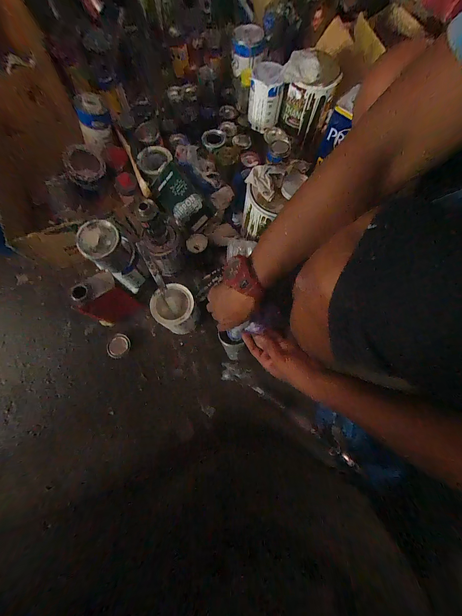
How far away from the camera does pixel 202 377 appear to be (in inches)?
25.44

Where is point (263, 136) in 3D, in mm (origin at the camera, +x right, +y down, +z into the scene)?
(111, -594, 792)

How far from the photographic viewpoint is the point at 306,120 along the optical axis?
73.4 cm

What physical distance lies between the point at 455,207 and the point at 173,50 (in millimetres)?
1184

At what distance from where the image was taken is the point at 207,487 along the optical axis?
538 millimetres

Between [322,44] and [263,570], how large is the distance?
1.46 meters

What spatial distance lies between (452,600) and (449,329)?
54.7cm

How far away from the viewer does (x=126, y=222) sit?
64.3cm

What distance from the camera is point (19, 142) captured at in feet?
2.20

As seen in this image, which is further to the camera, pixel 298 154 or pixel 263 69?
pixel 298 154

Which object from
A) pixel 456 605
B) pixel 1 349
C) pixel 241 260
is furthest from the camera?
pixel 1 349

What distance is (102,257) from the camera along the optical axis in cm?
51.6

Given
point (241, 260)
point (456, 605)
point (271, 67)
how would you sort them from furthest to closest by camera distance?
1. point (271, 67)
2. point (456, 605)
3. point (241, 260)

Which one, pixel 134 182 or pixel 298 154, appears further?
pixel 298 154

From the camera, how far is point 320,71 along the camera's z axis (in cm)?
66.5

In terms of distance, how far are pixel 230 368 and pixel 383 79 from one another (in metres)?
0.62

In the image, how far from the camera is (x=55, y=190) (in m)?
0.66

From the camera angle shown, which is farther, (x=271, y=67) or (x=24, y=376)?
(x=271, y=67)

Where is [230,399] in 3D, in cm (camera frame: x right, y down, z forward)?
(-0.1, 25.6, 63.8)

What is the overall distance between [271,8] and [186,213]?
2.306 feet

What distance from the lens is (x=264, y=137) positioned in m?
0.79

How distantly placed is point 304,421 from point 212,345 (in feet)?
0.99

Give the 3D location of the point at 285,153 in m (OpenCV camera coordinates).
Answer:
(0.171, -0.482, 0.713)
